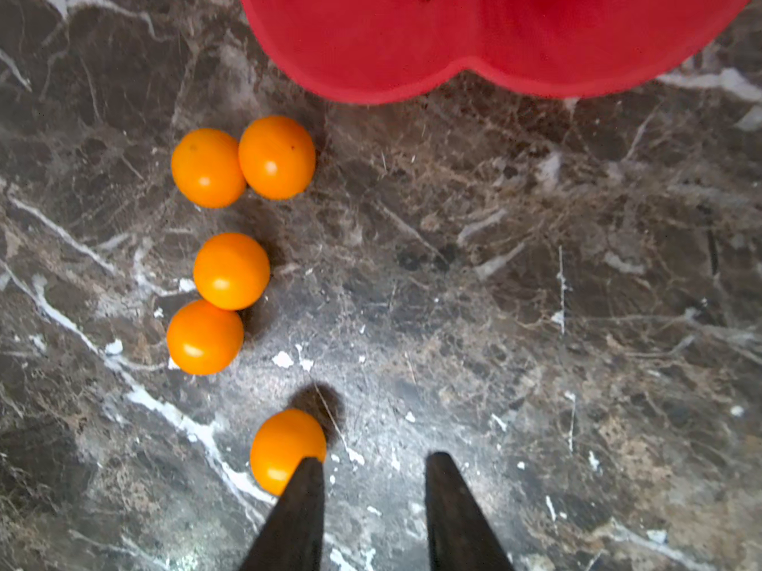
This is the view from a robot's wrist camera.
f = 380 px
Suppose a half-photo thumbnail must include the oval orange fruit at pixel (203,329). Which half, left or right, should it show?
Left
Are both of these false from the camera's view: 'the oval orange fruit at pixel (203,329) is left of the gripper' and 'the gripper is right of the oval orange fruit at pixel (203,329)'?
No
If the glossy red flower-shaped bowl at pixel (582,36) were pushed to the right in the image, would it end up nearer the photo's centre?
No
